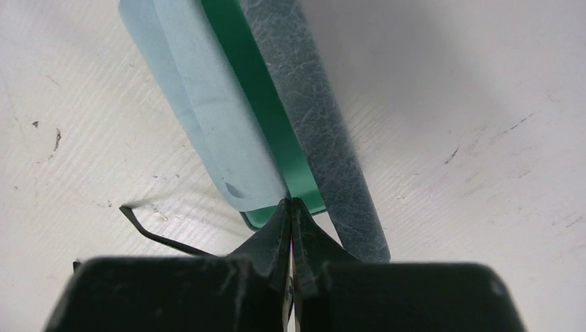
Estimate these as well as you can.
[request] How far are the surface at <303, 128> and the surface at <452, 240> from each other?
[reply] 17.2 cm
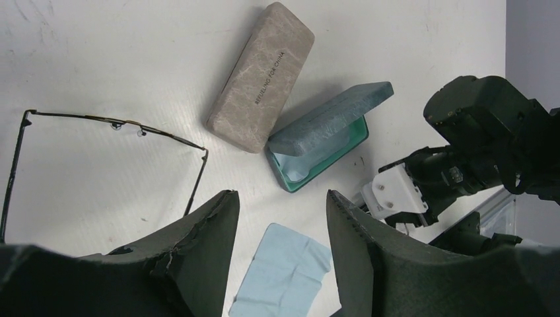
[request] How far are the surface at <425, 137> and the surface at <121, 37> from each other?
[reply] 50.2 cm
